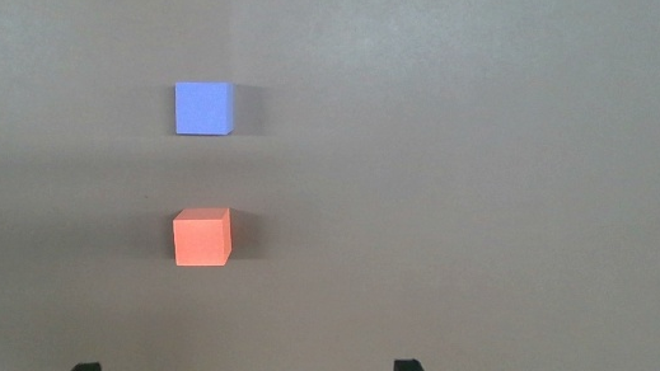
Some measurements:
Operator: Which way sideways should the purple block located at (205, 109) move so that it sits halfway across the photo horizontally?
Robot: Right
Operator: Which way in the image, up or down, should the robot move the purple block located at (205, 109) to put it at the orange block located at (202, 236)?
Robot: Down
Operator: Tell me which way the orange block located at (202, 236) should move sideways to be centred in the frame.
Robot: Right
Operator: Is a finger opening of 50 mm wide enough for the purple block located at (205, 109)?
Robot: No
